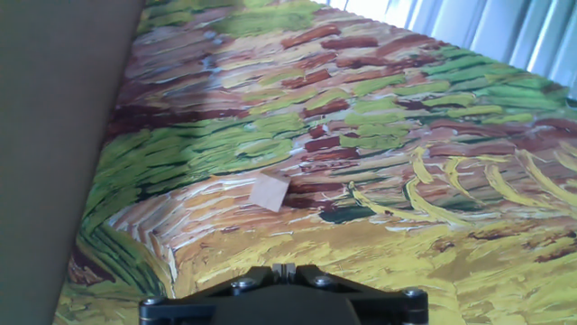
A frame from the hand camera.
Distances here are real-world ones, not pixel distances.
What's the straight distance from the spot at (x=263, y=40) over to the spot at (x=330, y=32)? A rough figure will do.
Approx. 7 cm.

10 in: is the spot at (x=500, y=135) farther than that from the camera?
Yes.

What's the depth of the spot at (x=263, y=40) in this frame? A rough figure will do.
Approx. 40 cm.

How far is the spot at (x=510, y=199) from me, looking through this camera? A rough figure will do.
Approx. 40 cm.

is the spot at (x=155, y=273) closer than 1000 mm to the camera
Yes.

